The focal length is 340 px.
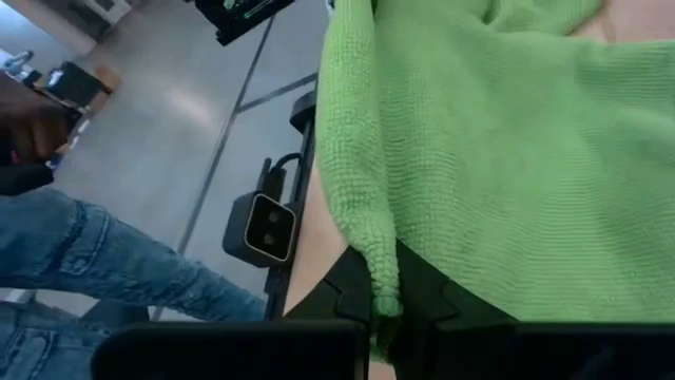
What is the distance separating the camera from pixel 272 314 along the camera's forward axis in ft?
0.853

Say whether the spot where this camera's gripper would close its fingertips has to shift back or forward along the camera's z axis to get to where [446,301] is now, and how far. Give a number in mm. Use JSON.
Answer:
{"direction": "back", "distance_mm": 45}

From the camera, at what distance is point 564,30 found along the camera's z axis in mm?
222

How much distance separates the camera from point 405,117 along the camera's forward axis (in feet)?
0.476

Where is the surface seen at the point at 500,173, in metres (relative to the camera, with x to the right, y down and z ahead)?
(0.078, -0.009, 0.163)

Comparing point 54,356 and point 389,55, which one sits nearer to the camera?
point 389,55

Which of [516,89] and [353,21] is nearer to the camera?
[353,21]

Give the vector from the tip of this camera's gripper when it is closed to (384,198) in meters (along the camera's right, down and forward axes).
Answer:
(0.004, -0.017, -0.001)

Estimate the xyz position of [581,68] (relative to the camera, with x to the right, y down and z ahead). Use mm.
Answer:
(130, -67, 180)

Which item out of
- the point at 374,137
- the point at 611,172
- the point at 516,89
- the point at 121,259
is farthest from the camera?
the point at 121,259

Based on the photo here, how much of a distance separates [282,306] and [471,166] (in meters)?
0.175

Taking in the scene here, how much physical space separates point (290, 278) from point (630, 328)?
0.246 m

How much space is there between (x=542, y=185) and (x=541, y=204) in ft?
0.037

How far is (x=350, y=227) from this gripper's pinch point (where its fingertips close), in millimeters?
15

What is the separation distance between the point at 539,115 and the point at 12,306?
0.843 m

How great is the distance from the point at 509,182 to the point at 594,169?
4.3 centimetres

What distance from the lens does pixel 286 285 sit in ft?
0.862

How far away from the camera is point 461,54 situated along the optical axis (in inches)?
7.17

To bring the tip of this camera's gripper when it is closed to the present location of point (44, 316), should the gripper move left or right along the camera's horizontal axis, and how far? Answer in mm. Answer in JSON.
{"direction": "left", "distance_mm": 552}

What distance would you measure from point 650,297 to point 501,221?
0.200 ft

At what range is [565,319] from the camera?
0.441 feet

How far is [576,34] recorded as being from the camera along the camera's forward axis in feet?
0.738

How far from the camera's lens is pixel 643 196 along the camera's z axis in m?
0.149

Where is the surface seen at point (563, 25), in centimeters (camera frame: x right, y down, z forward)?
(14.8, -10.9, 22.1)

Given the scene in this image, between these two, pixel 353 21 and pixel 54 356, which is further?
pixel 54 356

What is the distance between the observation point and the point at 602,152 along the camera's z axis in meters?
0.165

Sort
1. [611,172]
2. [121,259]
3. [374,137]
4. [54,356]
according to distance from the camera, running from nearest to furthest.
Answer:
[374,137]
[611,172]
[54,356]
[121,259]
